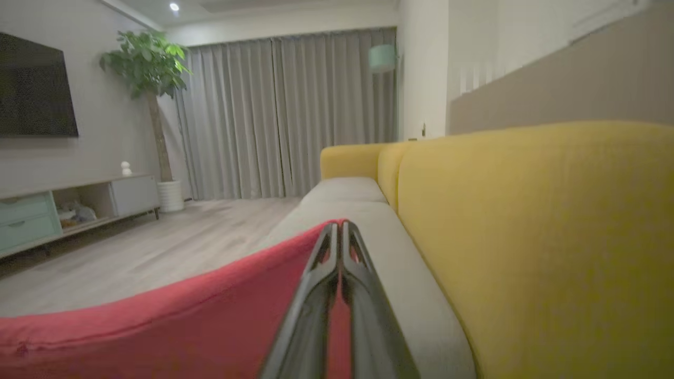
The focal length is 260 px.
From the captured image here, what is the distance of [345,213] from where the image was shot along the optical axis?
3.781 ft

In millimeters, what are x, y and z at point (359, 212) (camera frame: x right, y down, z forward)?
(97, 10, 1156)

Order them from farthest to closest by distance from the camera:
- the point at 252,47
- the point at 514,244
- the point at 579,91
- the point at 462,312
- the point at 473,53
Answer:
the point at 252,47 > the point at 473,53 > the point at 579,91 > the point at 462,312 > the point at 514,244

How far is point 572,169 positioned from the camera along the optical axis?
1.024 feet

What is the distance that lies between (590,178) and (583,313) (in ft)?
0.569

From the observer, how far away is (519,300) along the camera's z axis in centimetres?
36.2

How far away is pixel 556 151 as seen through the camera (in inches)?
13.11

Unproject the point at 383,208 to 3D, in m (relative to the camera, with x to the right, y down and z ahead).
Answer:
(0.223, -0.012, 1.277)

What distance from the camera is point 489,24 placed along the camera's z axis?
1385 millimetres

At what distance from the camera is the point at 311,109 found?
3.441 metres

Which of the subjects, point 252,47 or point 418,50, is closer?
point 418,50

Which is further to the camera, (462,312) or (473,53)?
(473,53)

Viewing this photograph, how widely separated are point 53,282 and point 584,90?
2474 mm

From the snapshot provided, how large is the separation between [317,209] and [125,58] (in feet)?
9.117

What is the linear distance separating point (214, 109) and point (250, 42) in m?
0.987

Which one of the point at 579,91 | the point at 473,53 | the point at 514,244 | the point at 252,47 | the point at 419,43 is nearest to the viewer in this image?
the point at 514,244

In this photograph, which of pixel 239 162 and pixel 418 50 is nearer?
pixel 418 50

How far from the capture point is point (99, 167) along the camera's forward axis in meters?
2.355

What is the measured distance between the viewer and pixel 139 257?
173.2 centimetres

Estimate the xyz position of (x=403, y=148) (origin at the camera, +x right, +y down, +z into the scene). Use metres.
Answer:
(0.372, -0.354, 1.466)

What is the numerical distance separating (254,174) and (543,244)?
371.1 cm

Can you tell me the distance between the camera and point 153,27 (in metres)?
3.045

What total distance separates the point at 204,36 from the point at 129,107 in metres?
1.335
